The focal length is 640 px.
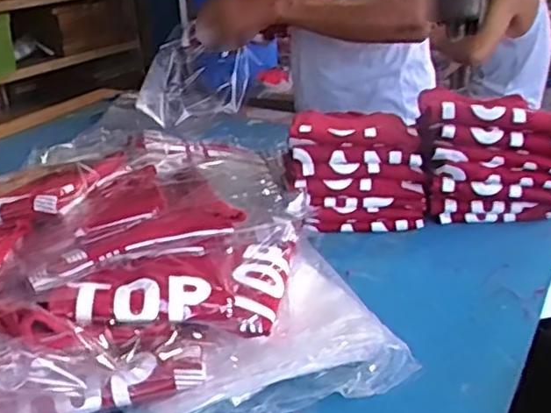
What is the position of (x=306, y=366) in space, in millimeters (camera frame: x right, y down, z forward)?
(30, 155, 613)

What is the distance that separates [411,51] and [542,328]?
2.225 ft

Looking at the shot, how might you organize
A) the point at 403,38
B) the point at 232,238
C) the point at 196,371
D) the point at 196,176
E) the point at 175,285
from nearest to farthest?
the point at 196,371, the point at 175,285, the point at 232,238, the point at 196,176, the point at 403,38

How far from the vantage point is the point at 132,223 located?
0.71 meters

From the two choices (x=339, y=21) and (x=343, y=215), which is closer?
(x=343, y=215)

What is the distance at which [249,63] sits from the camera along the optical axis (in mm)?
1260

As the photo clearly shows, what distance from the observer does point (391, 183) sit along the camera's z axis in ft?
2.91

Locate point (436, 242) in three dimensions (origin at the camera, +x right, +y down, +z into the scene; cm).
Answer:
(22.2, 5.0, 87.4)

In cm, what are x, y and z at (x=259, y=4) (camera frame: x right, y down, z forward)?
(-3.0, -37.3, 118.2)

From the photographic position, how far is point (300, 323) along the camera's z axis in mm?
692

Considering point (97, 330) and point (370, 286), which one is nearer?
point (97, 330)

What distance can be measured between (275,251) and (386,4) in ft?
1.87

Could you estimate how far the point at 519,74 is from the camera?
2.19 m

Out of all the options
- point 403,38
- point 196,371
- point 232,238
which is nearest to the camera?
point 196,371

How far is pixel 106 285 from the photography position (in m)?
0.66

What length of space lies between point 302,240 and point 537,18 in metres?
1.66

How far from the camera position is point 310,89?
1473mm

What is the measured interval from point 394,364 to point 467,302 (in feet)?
0.57

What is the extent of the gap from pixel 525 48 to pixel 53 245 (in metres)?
1.79

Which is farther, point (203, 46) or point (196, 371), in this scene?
point (203, 46)

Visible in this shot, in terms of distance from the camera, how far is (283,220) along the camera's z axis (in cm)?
78.5

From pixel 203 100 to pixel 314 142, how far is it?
425 mm

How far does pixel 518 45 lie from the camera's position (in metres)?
2.10
